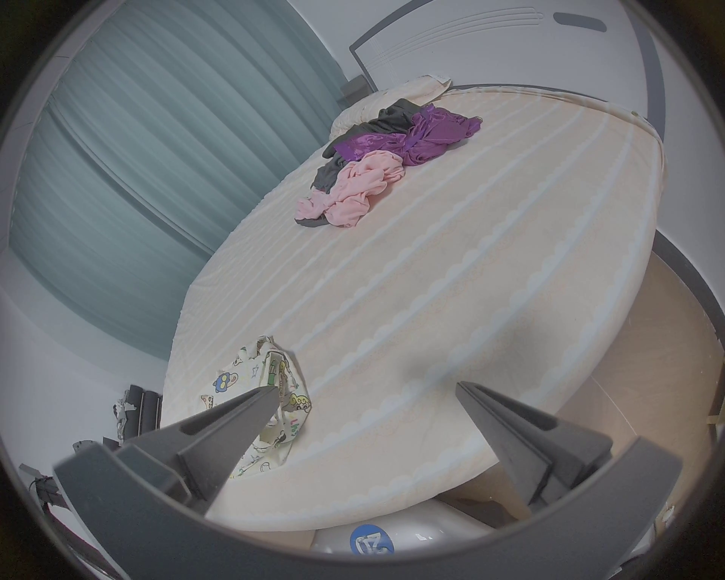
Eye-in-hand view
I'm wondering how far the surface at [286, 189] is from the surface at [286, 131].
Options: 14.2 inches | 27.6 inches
27.6 inches
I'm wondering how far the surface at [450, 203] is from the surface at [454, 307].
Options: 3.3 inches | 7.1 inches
7.1 inches
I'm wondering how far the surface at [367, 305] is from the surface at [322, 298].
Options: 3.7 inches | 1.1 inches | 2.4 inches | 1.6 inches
3.7 inches
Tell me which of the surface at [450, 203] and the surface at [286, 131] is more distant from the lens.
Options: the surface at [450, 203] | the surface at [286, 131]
the surface at [286, 131]
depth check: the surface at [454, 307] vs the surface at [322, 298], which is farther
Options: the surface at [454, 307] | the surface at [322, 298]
the surface at [322, 298]
